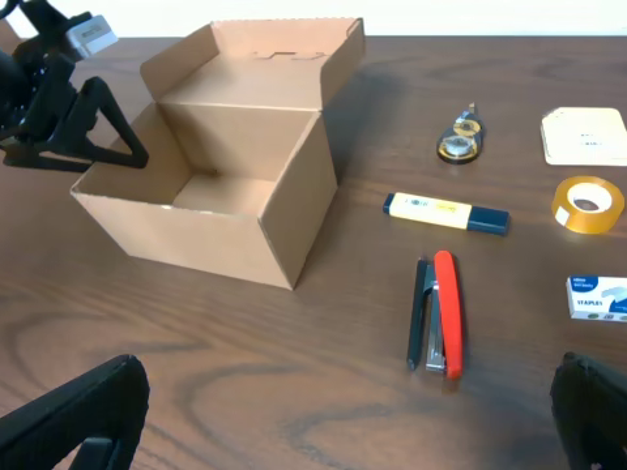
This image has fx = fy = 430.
- Looking at the image, is the marker located at (406, 206) situated on the gripper's left or right? Reply in plain English.
- I'm going with right.
- Would a 630 millimeters advance of the TCP along its approach vector fall short of the unclosed cardboard box located at (244, 150)? Yes or no?
- No
- teleop check: sideways distance from claw to the unclosed cardboard box located at (244, 150) in millimetres? No need to be exact. Reply in plain English.
- Close to 109 millimeters left.
- Which one is the hand closer to, the red stapler located at (435, 282) or the yellow tape roll located at (589, 203)? Reply in plain English.
- The answer is the red stapler.
